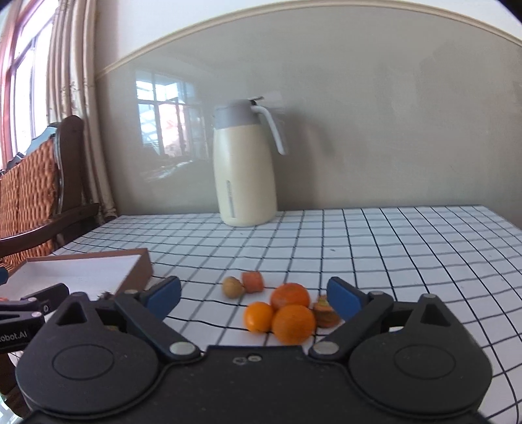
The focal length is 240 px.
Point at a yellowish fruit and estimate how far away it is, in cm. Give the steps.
Position in the image: (232, 287)
Edge pixels: (223, 279), (240, 296)
Size in the image = √((240 − 223)² + (296 − 279)²) = 24 px
Real size ≈ 3.0 cm
Distance = focal length × real size ÷ size in the image = 240 × 3.0 ÷ 24 = 30.0 cm
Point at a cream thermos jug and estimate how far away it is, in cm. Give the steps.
Position in the image: (243, 170)
Edge pixels: (213, 164), (272, 160)
Size in the image = √((272 − 213)² + (164 − 160)²) = 59 px
Real size ≈ 13.0 cm
Distance = focal length × real size ÷ size in the image = 240 × 13.0 ÷ 59 = 52.9 cm
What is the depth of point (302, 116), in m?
0.557
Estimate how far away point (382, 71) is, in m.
0.459
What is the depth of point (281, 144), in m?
0.476
